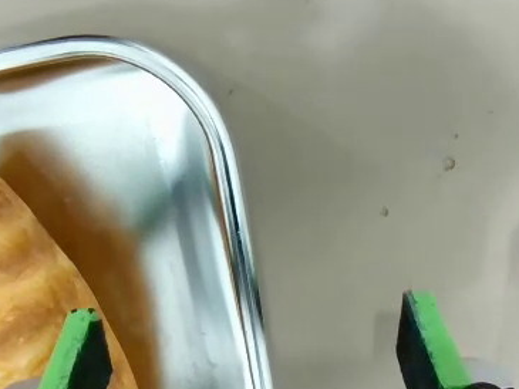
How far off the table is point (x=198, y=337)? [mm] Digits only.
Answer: 0
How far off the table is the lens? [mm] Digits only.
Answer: 152
